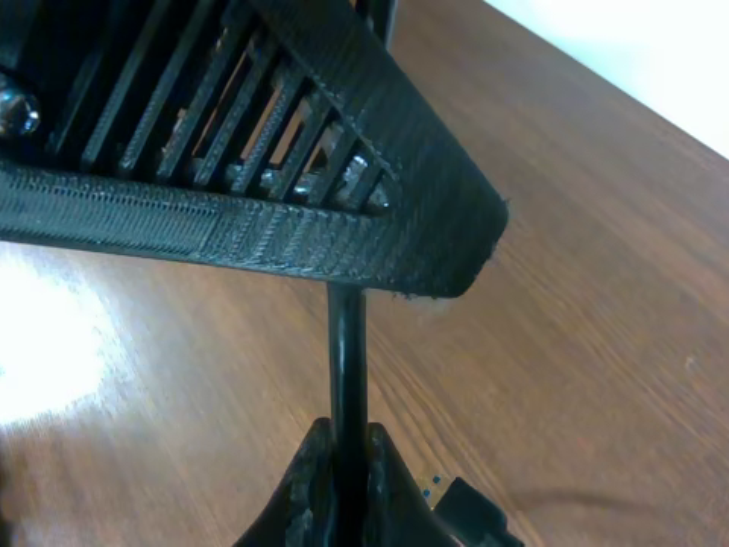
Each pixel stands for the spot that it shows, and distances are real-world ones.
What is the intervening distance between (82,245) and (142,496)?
1.382 feet

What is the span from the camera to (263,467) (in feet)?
1.334

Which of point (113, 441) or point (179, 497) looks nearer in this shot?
point (179, 497)

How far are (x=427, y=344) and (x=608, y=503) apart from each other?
181 mm

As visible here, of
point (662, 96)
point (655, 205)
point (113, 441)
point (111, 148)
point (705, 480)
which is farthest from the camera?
point (662, 96)

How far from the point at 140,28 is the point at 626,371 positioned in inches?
17.37

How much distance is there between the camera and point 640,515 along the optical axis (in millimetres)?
363

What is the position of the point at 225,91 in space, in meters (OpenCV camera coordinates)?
(-0.018, -0.024, 0.063)

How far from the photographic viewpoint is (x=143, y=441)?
0.427 meters

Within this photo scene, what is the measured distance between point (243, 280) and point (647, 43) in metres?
0.471

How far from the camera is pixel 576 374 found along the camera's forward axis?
1.363 feet

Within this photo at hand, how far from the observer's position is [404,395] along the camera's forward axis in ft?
1.384

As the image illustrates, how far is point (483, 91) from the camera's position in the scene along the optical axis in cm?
57.4

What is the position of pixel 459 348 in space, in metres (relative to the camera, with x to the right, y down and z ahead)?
(0.083, 0.066, 0.436)

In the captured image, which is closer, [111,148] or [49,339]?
[111,148]

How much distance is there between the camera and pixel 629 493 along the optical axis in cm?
37.1

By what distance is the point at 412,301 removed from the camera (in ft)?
1.512
